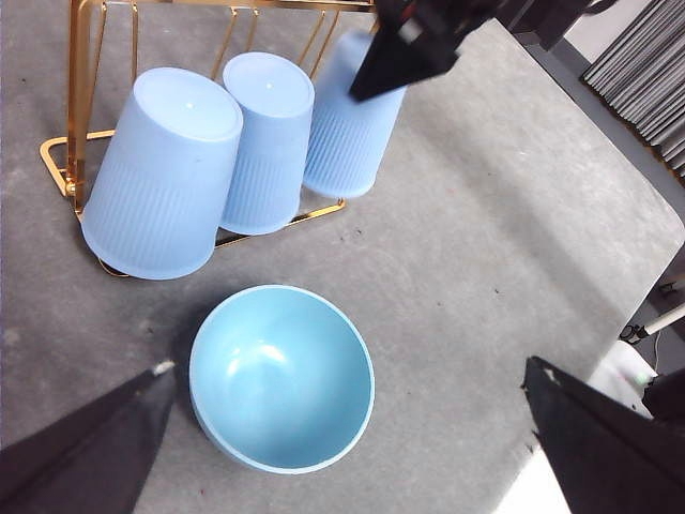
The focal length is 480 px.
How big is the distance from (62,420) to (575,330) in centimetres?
54.5

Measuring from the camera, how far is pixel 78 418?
9.3 cm

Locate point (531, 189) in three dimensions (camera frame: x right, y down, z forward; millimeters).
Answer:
(246, -94, 664)

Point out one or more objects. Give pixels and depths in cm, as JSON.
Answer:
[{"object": "bowl", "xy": [280, 377], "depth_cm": 35.0}]

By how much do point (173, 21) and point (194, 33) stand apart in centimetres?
2.4

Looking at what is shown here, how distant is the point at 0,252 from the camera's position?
0.32 m

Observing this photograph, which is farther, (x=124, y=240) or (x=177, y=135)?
(x=124, y=240)

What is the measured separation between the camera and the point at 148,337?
33.5cm

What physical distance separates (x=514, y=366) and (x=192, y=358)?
0.32m

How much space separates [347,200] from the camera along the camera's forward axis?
19.44 inches

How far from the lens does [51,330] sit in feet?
1.02

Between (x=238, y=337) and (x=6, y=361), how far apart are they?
0.14 metres

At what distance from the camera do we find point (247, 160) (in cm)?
31.4

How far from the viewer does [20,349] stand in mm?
297

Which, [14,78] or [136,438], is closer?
[136,438]

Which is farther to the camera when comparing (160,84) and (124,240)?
(124,240)

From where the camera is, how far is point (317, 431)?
32.6cm

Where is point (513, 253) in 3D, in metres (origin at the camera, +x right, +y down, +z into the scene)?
(0.190, -0.005, 0.570)
